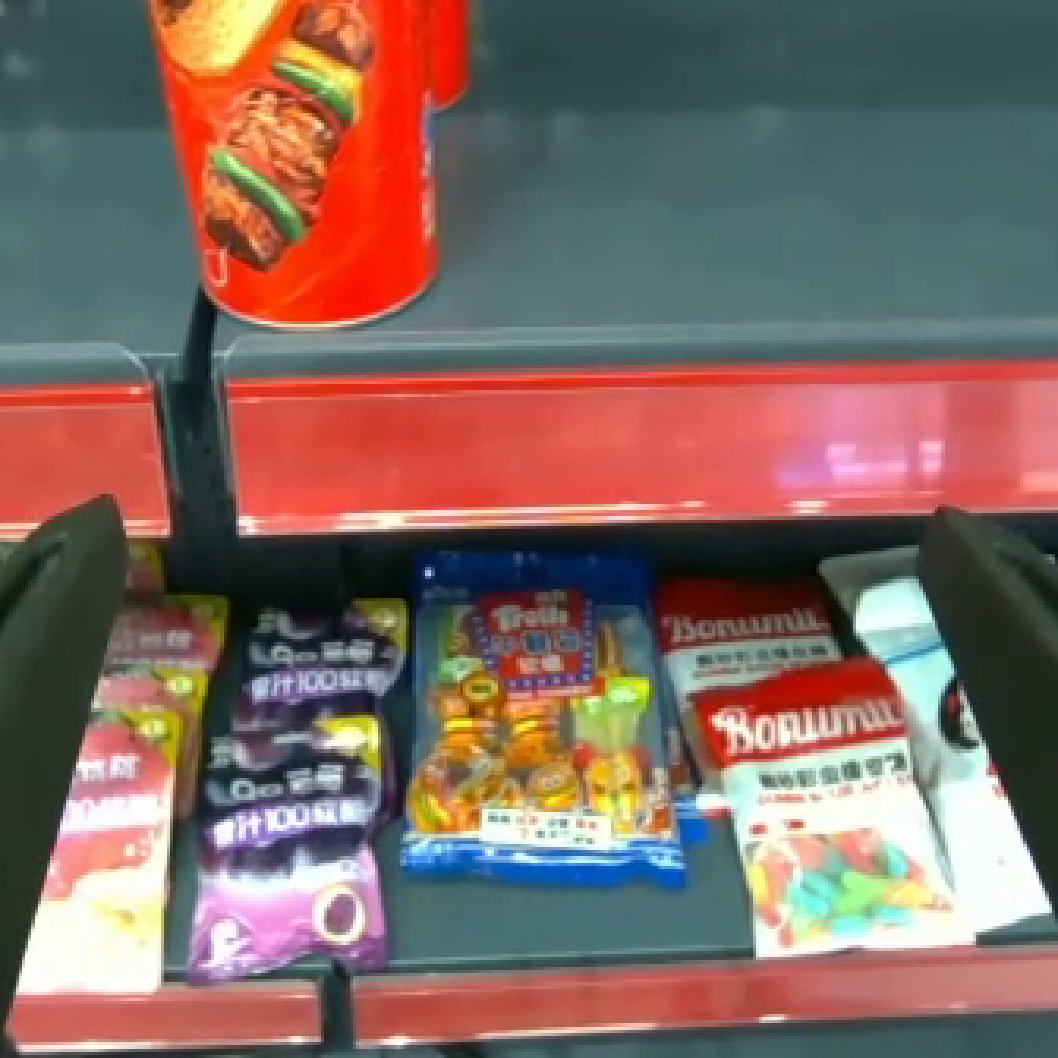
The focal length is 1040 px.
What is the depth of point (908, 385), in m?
0.25
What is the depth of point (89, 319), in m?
0.26
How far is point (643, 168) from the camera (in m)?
0.32
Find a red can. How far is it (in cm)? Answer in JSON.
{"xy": [297, 73], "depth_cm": 21.2}
